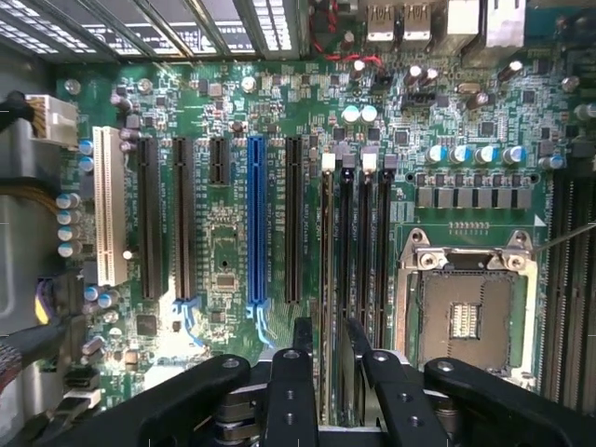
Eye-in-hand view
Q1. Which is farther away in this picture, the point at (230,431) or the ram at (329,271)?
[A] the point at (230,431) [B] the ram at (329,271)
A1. [B]

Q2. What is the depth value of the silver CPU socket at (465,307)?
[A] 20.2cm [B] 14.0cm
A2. [A]

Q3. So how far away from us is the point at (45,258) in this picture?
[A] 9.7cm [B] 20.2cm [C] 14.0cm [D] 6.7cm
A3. [B]

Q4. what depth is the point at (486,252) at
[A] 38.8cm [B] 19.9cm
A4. [B]

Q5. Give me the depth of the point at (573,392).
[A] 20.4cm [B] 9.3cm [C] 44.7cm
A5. [A]

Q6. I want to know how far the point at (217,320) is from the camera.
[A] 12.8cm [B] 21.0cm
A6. [B]

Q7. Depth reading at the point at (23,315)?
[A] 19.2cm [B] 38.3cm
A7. [A]

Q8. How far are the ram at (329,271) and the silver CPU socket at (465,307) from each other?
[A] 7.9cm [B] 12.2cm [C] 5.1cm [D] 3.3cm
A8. [A]

